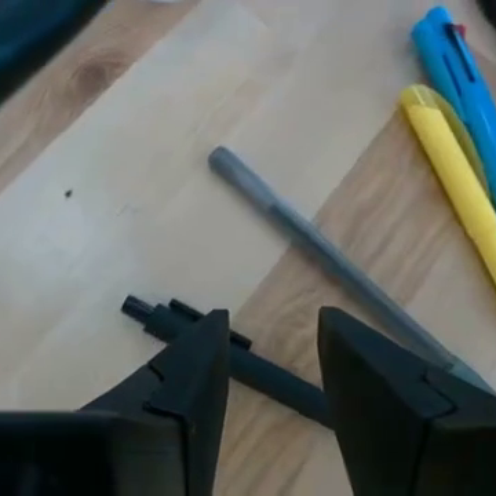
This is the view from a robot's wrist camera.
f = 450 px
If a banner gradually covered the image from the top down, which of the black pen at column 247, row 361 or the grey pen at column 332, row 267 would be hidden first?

the grey pen

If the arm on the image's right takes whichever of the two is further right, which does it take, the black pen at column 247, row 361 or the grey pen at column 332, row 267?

the grey pen

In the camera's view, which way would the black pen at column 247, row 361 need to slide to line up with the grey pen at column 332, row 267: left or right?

right

